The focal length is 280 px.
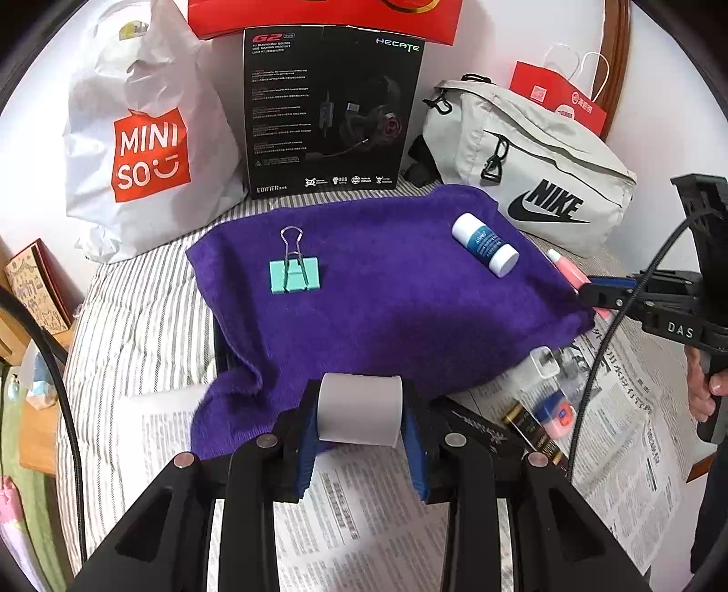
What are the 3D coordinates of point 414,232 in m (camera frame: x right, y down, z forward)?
(0.063, -0.096, 0.306)

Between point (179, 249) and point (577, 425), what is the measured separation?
1.466 ft

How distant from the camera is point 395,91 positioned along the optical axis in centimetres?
25.9

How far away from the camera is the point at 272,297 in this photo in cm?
22.9

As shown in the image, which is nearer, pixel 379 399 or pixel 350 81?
pixel 379 399

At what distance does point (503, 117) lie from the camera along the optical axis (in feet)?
0.856

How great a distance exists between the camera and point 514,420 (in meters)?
0.175

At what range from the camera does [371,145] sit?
317mm

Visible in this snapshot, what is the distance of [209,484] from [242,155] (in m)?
0.361

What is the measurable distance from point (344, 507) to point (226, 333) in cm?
13.6

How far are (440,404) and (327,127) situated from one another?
0.321 m

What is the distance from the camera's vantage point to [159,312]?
8.41 inches

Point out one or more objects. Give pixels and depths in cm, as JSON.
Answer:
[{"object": "white-and-blue bottle", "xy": [484, 244], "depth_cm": 26.9}, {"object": "Nike bag", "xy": [537, 181], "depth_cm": 29.1}, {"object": "Miniso bag", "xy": [145, 150], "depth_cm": 16.2}, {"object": "dark gold-banded tube", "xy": [538, 432], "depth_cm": 16.8}, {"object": "white block-shaped adapter", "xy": [543, 363], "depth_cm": 18.6}, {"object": "teal binder clip", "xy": [295, 275], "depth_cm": 23.1}]

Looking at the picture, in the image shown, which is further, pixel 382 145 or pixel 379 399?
pixel 382 145

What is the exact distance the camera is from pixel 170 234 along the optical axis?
10.19 inches

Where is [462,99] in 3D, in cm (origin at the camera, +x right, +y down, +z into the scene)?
(13.8, -29.1, 27.1)

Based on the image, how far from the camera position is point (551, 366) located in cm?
18.6

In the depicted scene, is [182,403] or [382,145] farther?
[382,145]
